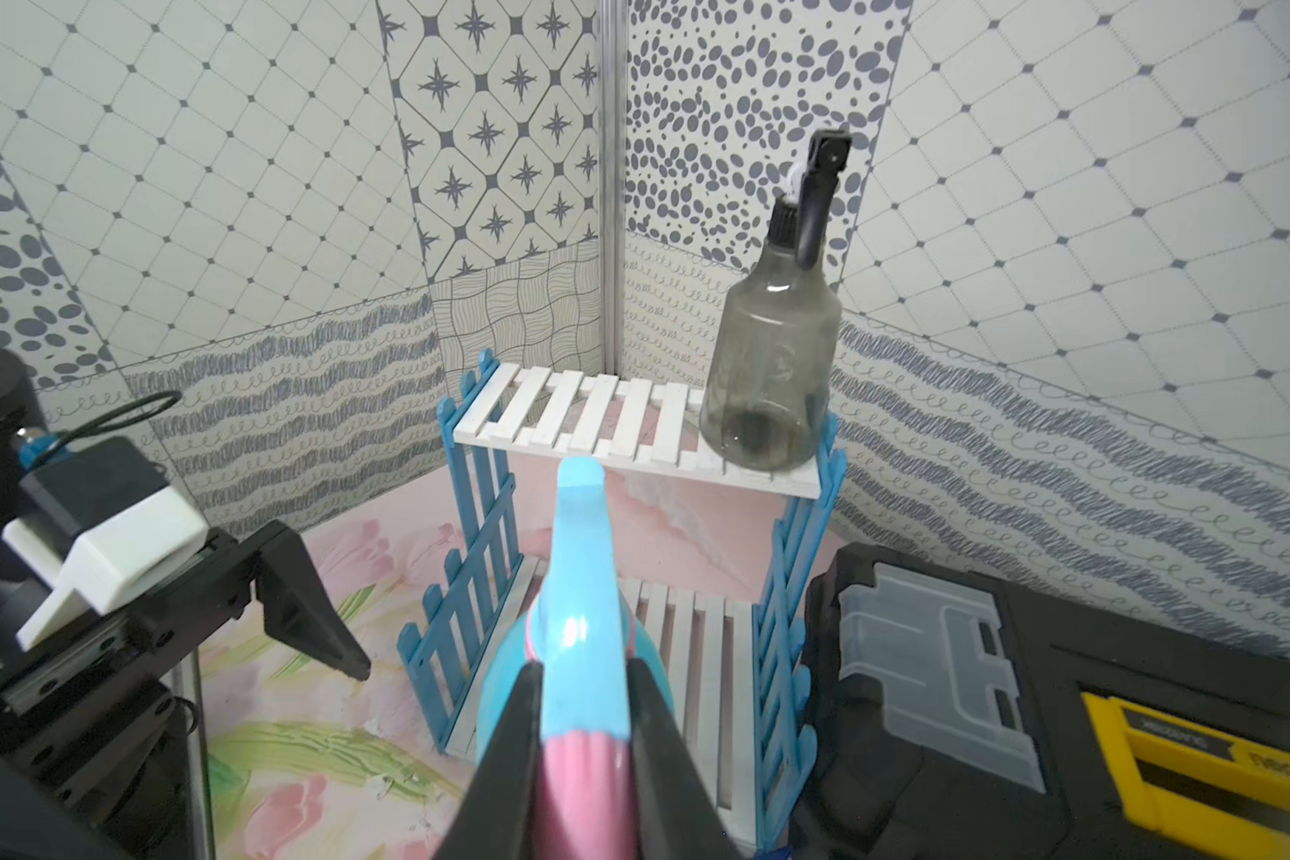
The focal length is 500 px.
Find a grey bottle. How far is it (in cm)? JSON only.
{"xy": [769, 377], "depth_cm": 31.3}
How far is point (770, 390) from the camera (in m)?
0.32
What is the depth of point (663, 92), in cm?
68.8
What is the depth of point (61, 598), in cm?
17.4
